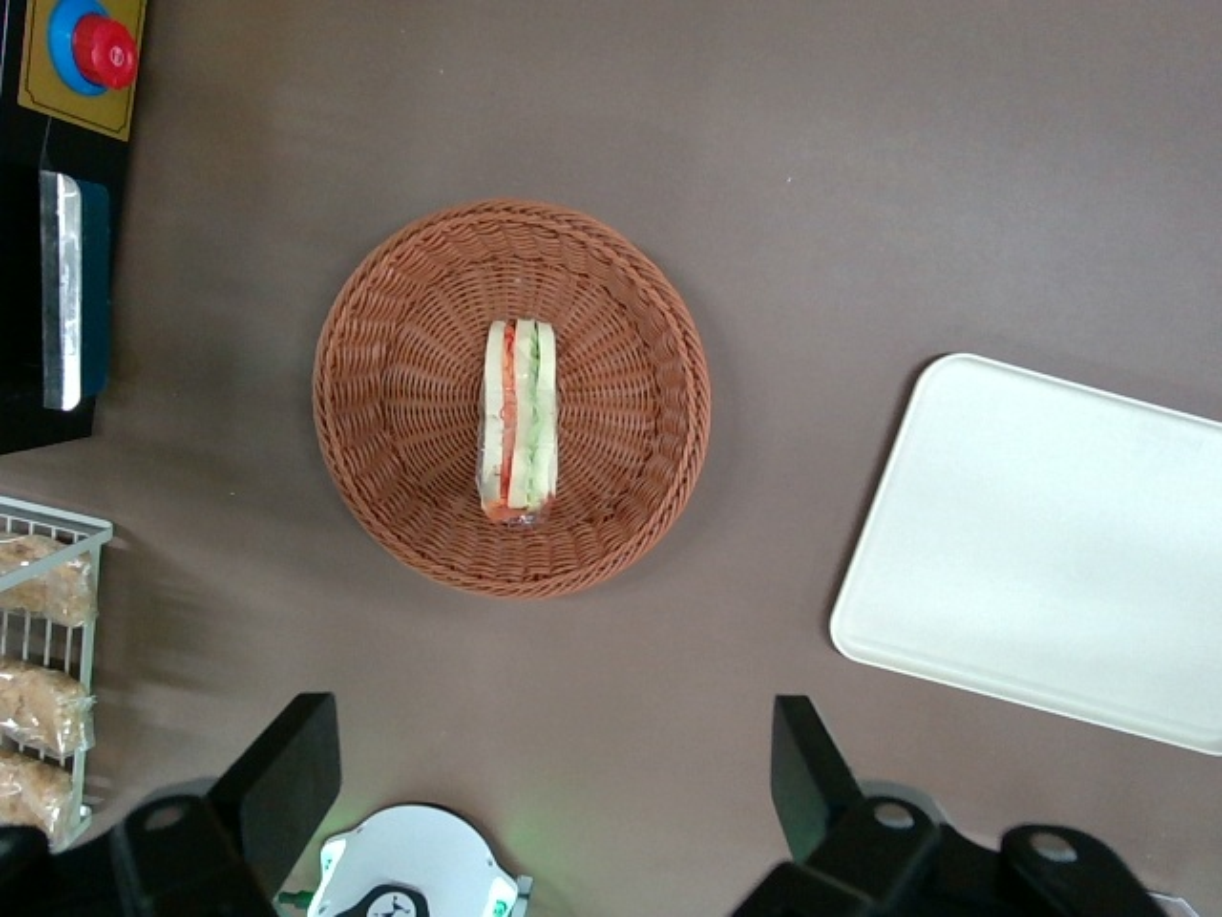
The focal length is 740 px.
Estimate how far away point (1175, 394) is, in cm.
56.5
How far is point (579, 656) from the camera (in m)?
0.65
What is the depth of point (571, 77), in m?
0.54
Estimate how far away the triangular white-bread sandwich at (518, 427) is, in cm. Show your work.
Physical size ~ 14.7 cm
Opposite edges: (518, 319), (518, 520)
Size in pixels = 520 - 319 = 201 px
Depth = focal length * physical size / size in pixels = 740 * 14.7 / 201 = 54.1 cm
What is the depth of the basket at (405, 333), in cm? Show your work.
Physical size ~ 29.0 cm
Opposite edges: (511, 201), (511, 597)
Size in pixels = 597 - 201 = 396 px
Depth = focal length * physical size / size in pixels = 740 * 29.0 / 396 = 54.2 cm
